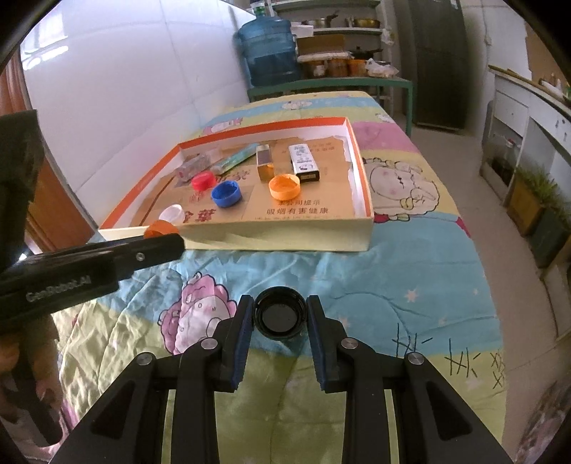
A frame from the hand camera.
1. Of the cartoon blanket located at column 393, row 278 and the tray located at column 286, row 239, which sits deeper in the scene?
tray
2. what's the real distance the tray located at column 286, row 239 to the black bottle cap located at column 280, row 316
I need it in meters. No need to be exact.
0.06
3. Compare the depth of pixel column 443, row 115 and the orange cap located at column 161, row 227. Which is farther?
pixel column 443, row 115
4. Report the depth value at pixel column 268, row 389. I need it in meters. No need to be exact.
0.10
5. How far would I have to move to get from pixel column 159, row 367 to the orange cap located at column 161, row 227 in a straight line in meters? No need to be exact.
0.11
